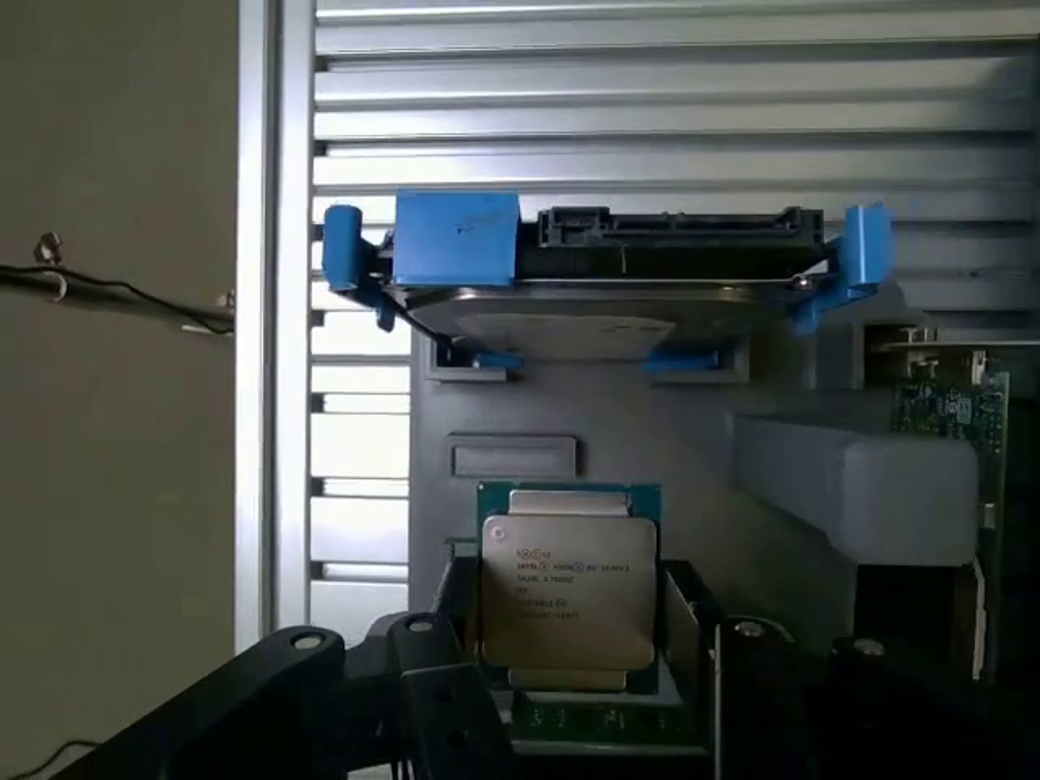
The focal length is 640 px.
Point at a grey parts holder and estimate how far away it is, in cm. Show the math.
Pixel: (889, 496)
Opposite edges: (846, 556), (861, 434)
Size in pixels = √((861 − 846)² + (556 − 434)²) = 123 px
Physical size ≈ 2.8 cm
Distance = focal length × physical size / size in pixels = 640 × 2.8 / 123 = 14.6 cm
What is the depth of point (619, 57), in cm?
28.4
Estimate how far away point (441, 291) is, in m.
0.139
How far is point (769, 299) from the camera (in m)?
0.139
